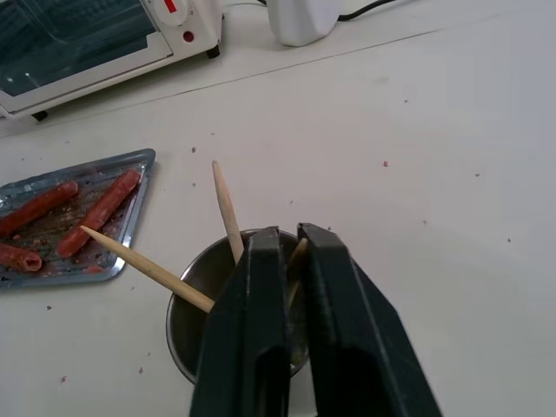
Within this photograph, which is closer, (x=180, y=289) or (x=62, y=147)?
(x=180, y=289)

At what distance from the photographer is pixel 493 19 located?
1.052ft

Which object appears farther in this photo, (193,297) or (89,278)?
(89,278)

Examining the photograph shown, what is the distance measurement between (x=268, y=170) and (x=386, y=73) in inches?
5.93

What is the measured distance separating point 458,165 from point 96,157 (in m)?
0.382

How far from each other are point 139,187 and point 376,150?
0.214 meters

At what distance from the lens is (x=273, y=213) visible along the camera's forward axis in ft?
0.851

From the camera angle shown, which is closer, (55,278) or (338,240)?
(338,240)

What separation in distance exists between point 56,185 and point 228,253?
10.59 inches

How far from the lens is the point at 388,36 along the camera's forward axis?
363 millimetres

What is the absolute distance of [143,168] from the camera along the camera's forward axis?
13.26 inches

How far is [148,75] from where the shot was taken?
512 mm

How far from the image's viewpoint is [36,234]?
1.084ft

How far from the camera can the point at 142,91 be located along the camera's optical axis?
0.481 meters

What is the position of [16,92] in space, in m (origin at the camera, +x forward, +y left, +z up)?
(0.465, 0.346, 0.155)

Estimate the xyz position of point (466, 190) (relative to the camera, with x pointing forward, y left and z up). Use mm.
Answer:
(214, -123, 10)

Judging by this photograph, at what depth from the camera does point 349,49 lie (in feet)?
1.227

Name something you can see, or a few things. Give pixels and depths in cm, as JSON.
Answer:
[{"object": "wooden skewer", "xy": [297, 257], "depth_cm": 8.8}]
